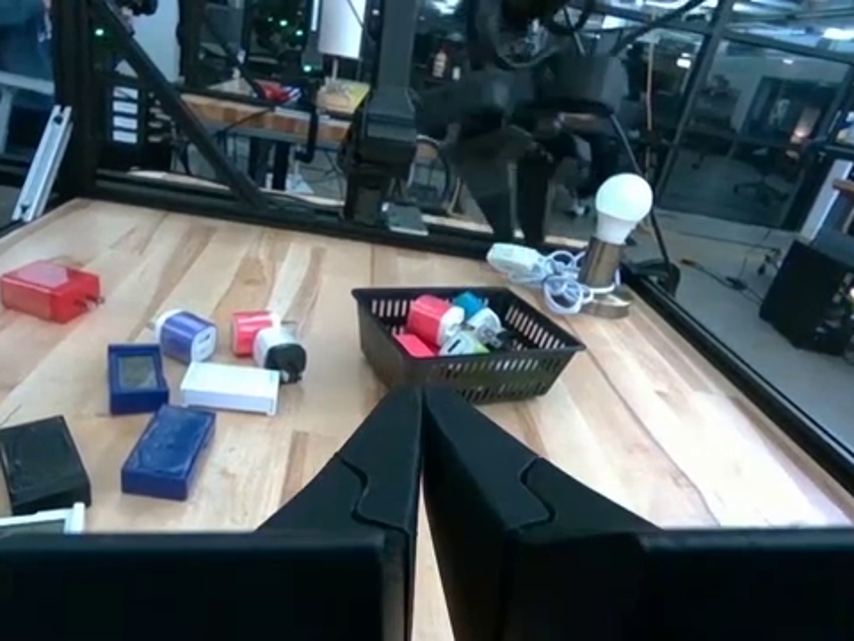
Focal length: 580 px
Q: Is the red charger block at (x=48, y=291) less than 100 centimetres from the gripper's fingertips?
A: yep
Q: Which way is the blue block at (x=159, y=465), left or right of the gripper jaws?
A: left
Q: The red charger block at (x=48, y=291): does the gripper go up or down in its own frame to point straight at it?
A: down
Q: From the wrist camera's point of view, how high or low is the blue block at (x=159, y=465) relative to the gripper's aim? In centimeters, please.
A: 12.2 centimetres down
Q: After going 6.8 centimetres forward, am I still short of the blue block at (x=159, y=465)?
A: yep
